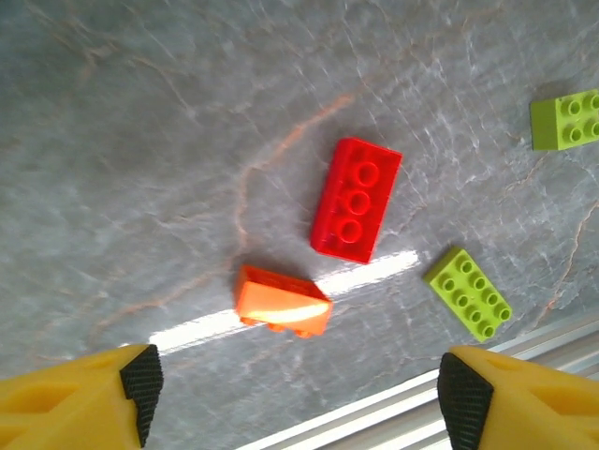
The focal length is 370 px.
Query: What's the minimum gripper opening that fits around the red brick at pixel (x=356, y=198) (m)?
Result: 0.037 metres.
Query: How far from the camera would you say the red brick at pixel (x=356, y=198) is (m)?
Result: 0.200 metres.
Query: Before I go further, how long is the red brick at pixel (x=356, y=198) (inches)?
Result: 2.5 inches.
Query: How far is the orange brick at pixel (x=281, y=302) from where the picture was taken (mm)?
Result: 188 millimetres.
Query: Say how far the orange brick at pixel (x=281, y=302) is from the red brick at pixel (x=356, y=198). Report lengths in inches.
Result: 2.7 inches.
